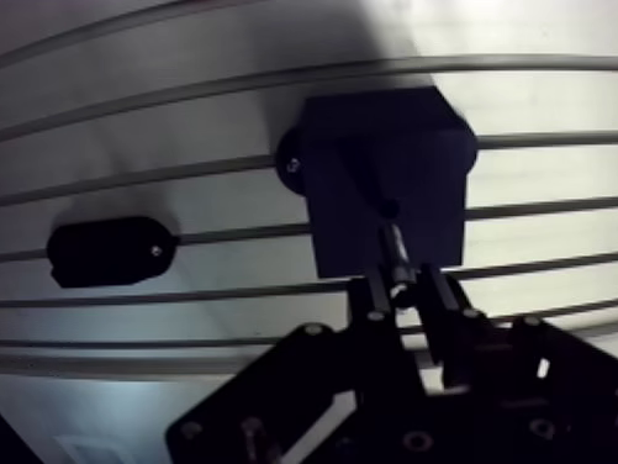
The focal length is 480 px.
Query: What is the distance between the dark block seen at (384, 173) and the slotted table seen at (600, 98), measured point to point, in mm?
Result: Around 162 mm.
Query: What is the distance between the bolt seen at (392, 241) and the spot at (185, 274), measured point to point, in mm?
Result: Around 189 mm.
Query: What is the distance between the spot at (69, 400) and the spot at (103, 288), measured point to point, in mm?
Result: Around 164 mm.
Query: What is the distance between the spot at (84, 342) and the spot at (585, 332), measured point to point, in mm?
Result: Around 440 mm.
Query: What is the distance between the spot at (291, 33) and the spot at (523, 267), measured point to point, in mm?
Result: Around 228 mm.
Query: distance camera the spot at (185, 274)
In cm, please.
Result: It's about 33.3 cm away.
